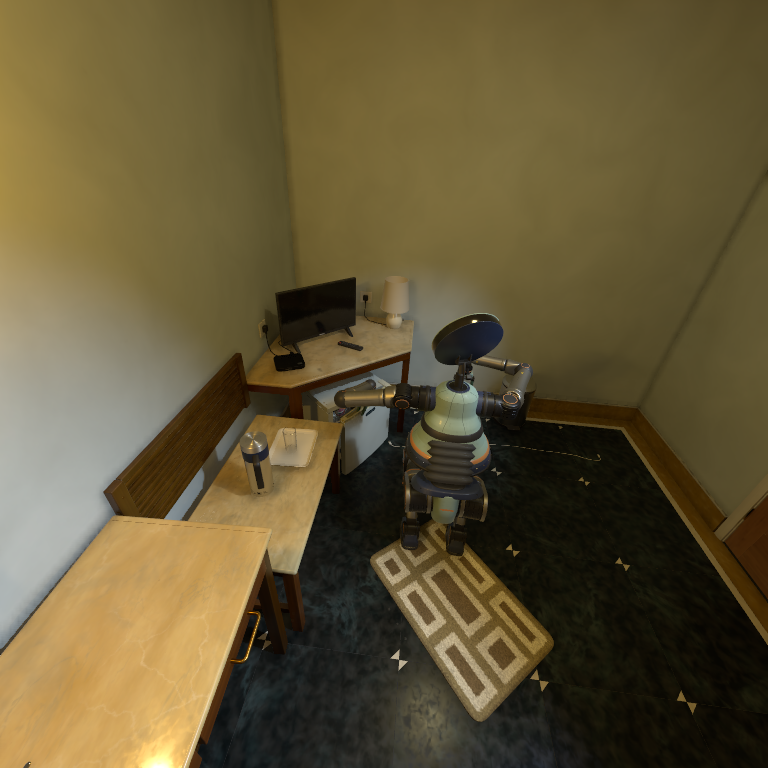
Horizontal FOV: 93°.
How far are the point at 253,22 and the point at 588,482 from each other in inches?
123.31

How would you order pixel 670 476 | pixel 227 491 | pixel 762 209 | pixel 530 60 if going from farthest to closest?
pixel 670 476, pixel 762 209, pixel 530 60, pixel 227 491

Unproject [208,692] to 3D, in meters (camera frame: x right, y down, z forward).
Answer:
(-0.377, 0.663, 0.776)

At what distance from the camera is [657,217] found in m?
2.182

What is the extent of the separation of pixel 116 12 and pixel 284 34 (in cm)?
127.4

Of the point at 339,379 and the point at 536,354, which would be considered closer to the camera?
the point at 339,379

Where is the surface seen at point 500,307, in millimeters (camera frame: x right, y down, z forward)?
(833, -547, 2584)

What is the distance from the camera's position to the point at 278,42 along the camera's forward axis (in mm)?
1931

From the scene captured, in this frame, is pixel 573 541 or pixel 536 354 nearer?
pixel 573 541

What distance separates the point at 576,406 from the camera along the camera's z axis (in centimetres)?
294.5

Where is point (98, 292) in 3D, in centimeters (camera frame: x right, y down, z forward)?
(-79.6, -25.5, 100.7)

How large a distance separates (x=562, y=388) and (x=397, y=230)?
1.773 metres

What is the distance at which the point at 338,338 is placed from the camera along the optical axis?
7.838ft

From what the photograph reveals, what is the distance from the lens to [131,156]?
1.074 metres

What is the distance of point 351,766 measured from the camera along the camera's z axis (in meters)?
1.242

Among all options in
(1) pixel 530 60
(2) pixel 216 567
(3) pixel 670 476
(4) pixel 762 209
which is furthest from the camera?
(3) pixel 670 476

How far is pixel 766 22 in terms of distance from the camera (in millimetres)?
1706

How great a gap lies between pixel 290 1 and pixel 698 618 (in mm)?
3631

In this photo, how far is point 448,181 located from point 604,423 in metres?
2.208

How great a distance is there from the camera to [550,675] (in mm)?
1487

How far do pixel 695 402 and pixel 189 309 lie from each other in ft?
9.720

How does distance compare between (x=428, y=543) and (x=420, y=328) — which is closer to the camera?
(x=428, y=543)

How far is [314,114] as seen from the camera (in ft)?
6.843
